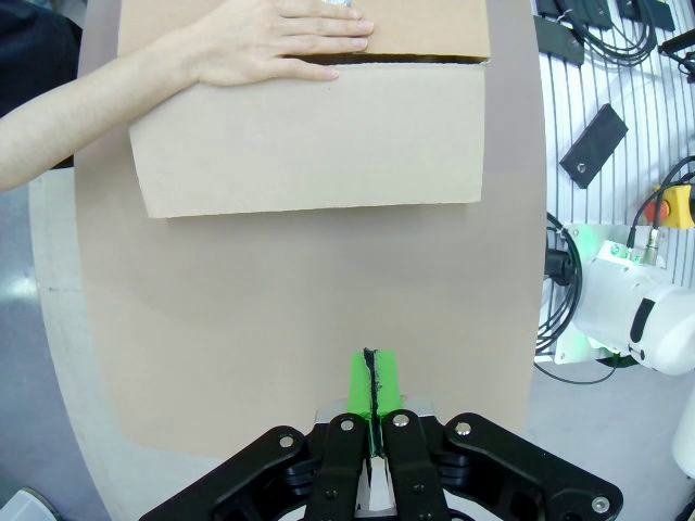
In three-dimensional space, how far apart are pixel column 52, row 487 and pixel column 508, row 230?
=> ~275.5 cm
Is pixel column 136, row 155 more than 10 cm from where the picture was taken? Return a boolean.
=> true
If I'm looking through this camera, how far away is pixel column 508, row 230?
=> ~42.2 cm
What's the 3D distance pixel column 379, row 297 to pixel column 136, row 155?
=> ~29.8 cm
